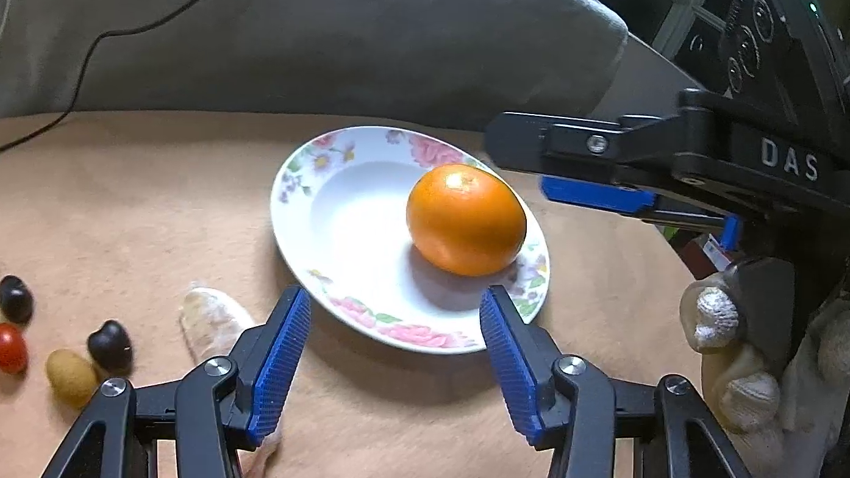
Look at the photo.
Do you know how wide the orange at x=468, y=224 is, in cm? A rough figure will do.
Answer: about 7 centimetres
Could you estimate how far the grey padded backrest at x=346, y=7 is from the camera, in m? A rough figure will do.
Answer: about 0.26 metres
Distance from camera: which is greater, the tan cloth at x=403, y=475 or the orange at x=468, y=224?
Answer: the orange
